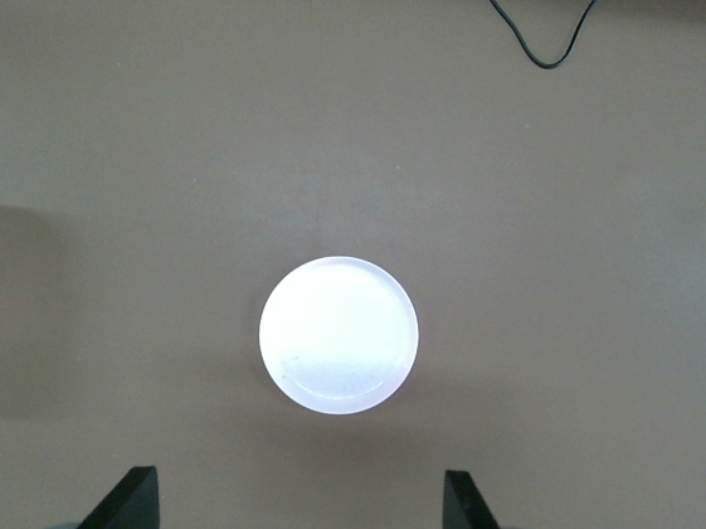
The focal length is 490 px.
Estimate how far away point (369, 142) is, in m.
0.569
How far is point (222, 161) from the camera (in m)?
0.572
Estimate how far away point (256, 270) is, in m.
0.580
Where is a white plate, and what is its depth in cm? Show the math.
Pixel: (339, 328)
Opposite edges: (259, 335), (417, 335)
Size in pixels = 417 - 259 = 158 px
True size: about 18.3 cm
Depth = focal length * true size / size in pixels = 490 * 18.3 / 158 = 56.8 cm
